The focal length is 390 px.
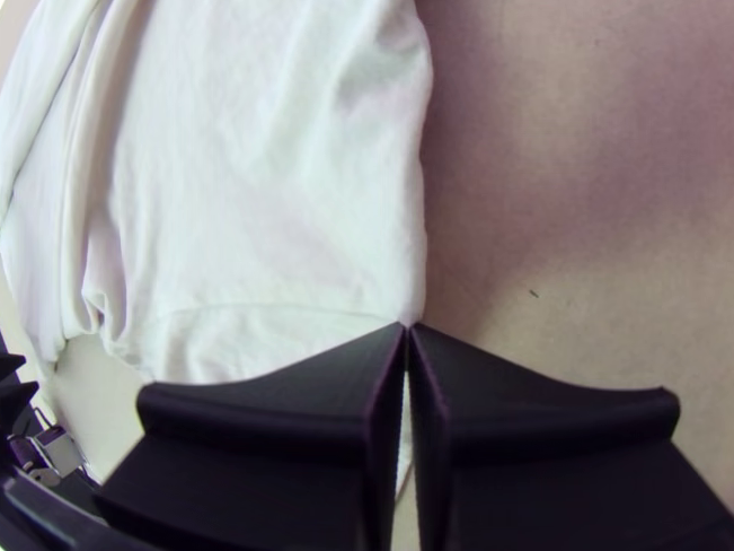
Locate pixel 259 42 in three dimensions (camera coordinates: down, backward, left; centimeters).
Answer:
(-8.1, -11.6, 4.0)

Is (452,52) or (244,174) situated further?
(244,174)

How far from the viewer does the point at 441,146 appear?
11.4 centimetres

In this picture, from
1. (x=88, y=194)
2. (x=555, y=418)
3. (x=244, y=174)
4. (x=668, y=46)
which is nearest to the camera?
(x=555, y=418)

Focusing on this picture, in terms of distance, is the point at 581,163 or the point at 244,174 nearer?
the point at 581,163

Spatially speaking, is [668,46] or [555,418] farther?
[668,46]

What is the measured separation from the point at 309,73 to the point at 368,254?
5.9 cm

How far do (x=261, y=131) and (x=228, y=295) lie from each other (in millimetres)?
66

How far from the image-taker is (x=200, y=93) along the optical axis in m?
0.130

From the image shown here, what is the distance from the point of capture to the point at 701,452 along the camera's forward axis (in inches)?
4.22

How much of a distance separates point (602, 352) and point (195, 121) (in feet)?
0.569

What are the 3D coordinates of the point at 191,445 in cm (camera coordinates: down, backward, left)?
(2.1, -4.1, 2.2)

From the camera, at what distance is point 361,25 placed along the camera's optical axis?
0.305 feet

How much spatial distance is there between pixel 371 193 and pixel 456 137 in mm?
33

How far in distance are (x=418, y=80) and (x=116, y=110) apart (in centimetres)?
15.8

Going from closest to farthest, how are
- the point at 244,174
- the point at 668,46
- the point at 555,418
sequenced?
the point at 555,418 → the point at 668,46 → the point at 244,174

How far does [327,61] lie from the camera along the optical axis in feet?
0.340

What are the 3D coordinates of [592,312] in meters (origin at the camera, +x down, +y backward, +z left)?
(0.014, -0.111, -0.073)

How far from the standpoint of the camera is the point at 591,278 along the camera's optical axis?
10.8 centimetres

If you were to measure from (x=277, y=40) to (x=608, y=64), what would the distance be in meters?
0.108

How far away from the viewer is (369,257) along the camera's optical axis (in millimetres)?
115

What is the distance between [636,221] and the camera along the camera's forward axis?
97 mm

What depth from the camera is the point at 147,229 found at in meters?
0.163
